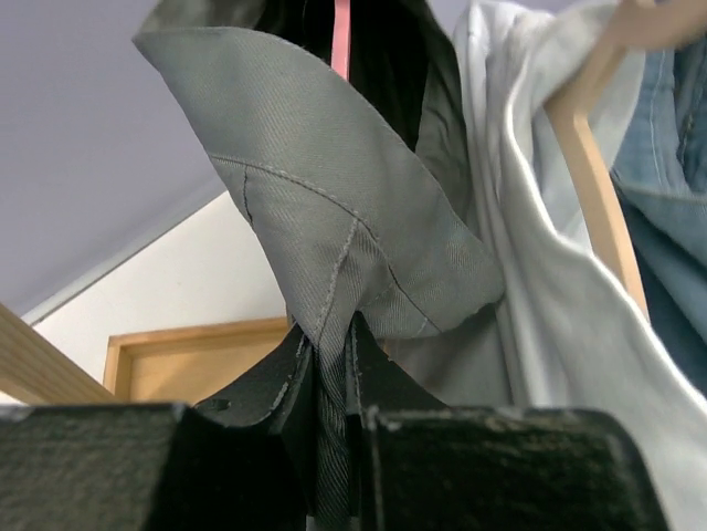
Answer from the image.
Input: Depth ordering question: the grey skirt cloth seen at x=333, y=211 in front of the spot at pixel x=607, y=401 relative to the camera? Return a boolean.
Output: True
